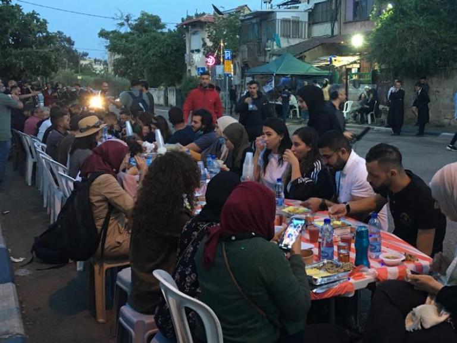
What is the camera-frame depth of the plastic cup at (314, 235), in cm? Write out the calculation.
Edge pixels: (313, 225), (313, 244)
Actual size parallel to the image plane ≈ 13.5 cm
Apparent size = 244 − 225 = 19 px
Focal length ≈ 520 px
Distance from the camera = focal length × actual size / apparent size = 520 × 13.5 / 19 = 369.5 cm
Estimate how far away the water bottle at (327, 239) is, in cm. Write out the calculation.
Edge pixels: (327, 217), (326, 260)
Actual size parallel to the image plane ≈ 27.0 cm
Apparent size = √((327 − 326)² + (260 − 217)²) = 43 px
Distance from the camera = focal length × actual size / apparent size = 520 × 27.0 / 43 = 326.5 cm
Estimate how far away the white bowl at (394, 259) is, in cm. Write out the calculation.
Edge pixels: (379, 257), (405, 257)
Actual size parallel to the image plane ≈ 16.1 cm
Apparent size = 405 − 379 = 26 px
Distance from the camera = focal length × actual size / apparent size = 520 × 16.1 / 26 = 322.0 cm
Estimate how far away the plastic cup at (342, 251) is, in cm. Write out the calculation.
Edge pixels: (343, 242), (343, 262)
Actual size parallel to the image plane ≈ 12.7 cm
Apparent size = 262 − 242 = 20 px
Distance from the camera = focal length × actual size / apparent size = 520 × 12.7 / 20 = 330.2 cm
